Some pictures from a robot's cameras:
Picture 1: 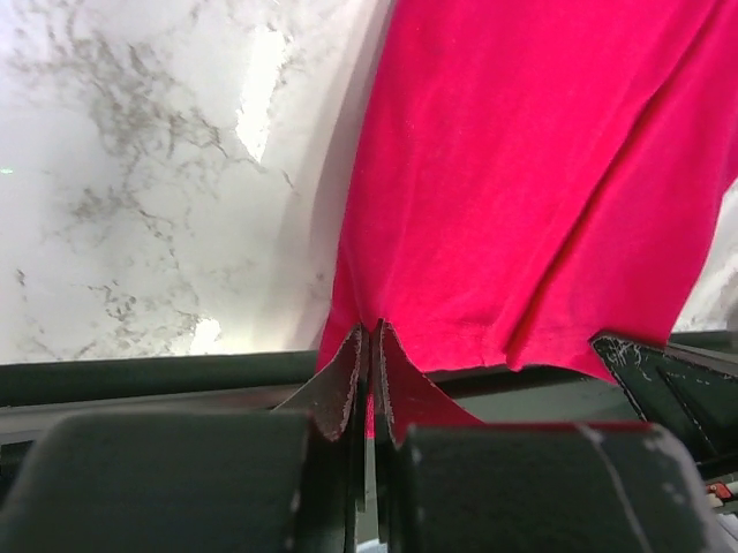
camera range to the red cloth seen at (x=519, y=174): 16.7 centimeters
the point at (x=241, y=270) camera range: 13.8 centimeters
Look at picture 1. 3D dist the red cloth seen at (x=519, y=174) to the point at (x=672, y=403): 17.1 centimeters
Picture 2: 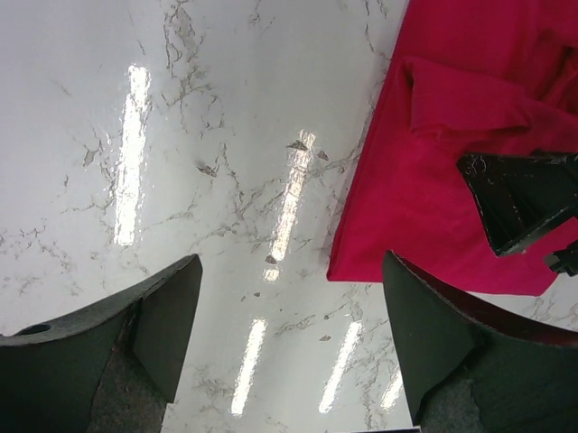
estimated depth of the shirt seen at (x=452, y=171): 26.9 centimeters
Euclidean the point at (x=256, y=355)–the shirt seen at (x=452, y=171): 22.7 centimeters
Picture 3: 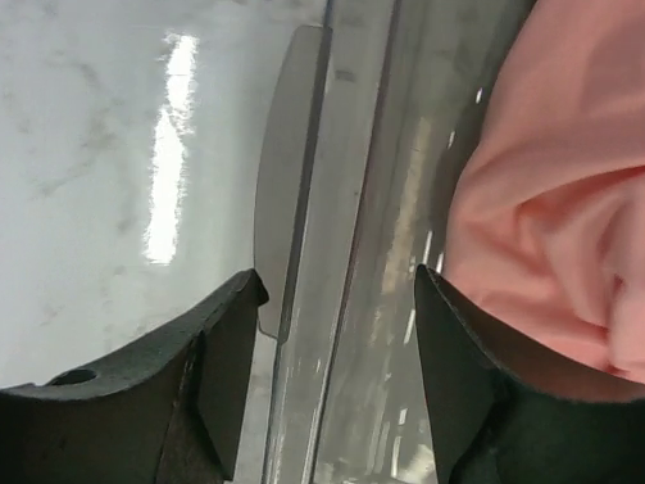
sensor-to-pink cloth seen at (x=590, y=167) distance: 16.6 centimeters
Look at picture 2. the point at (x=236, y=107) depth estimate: 22.4 centimeters
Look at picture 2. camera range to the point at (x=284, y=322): 30.8 centimeters
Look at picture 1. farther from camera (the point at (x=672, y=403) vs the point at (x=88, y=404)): The point at (x=672, y=403)
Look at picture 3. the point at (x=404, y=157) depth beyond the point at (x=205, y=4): 2.8 centimeters
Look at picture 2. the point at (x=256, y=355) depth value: 31.8 centimeters
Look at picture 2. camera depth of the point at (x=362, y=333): 33.7 centimeters
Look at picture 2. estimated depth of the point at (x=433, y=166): 26.3 centimeters
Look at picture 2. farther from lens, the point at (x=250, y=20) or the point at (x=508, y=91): The point at (x=508, y=91)
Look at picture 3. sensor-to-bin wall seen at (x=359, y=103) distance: 19.6 centimeters
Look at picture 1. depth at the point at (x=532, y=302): 21.6 centimeters
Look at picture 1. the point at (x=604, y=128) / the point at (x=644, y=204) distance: 6.1 centimeters
